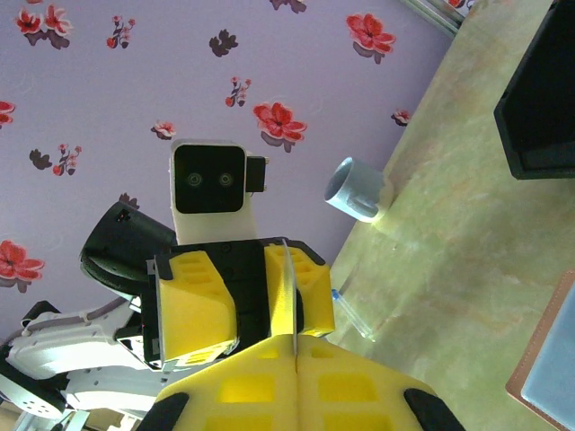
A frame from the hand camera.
The surface at (x=121, y=48) has a depth from the camera of 67 cm.
The direct distance between the surface at (x=162, y=301) and the surface at (x=366, y=153) works out to 68 cm.
The front-to-back separation from the surface at (x=181, y=210) back to the surface at (x=538, y=57) is 10 cm.
The surface at (x=556, y=263) appears at a camera distance of 28 cm.
In camera coordinates, the surface at (x=366, y=153) has a depth of 77 cm.
